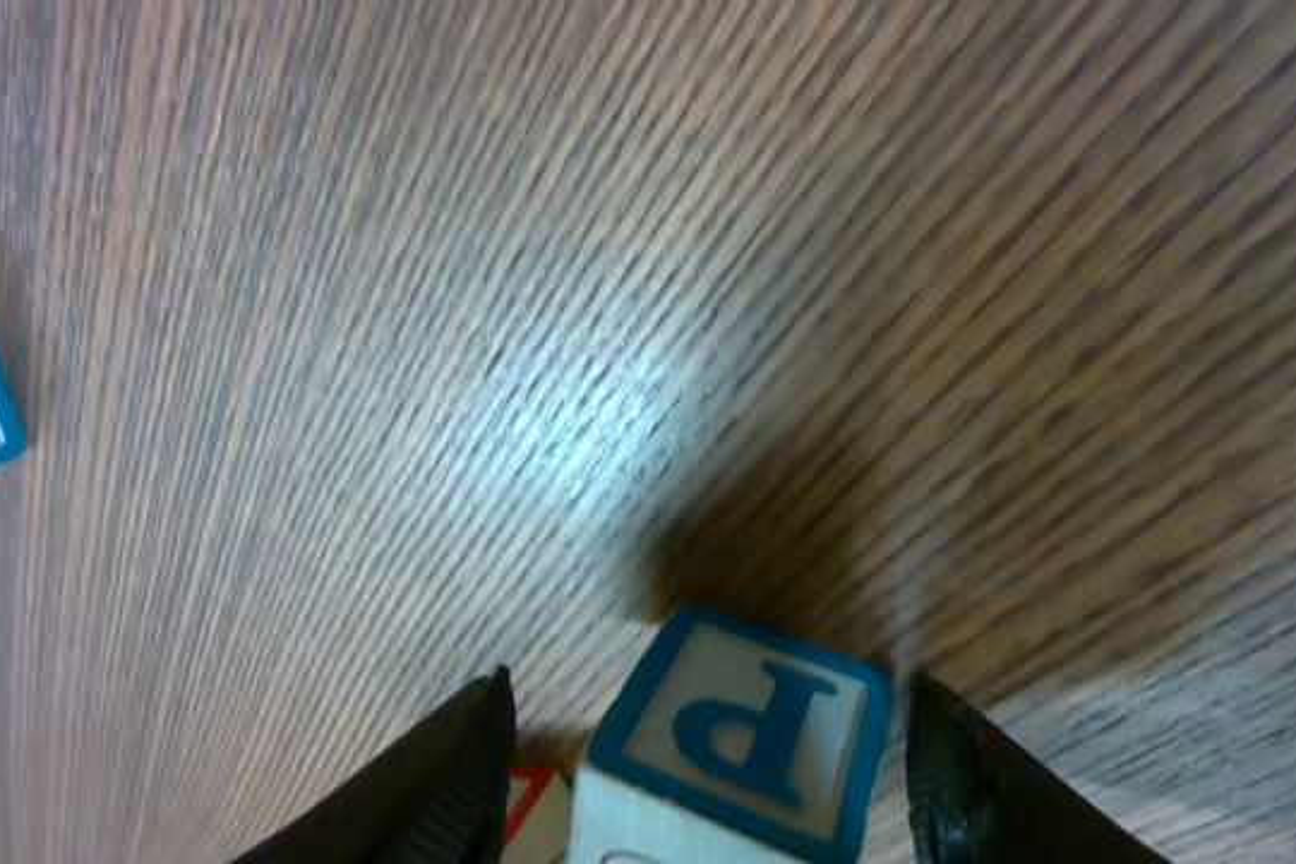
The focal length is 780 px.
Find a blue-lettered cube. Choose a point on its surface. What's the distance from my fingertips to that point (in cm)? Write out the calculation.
Where the fingertips would meet: at (708, 715), depth ~ 9.5 cm
Blue-lettered cube: at (742, 735), depth ~ 8.4 cm
Ahead = object depth - fingertip depth = 8.4 - 9.5 = -1.1 cm
Right of the fingertips ~ 0.4 cm
Down from the fingertips ~ -0.2 cm
Distance = sqrt(ahead**2 + right**2 + down**2) = sqrt((-1.1)**2 + 0.4**2 + (-0.2)**2) = 1.2 cm
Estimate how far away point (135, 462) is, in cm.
13.6
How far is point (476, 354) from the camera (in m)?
0.100
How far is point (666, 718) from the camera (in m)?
0.085
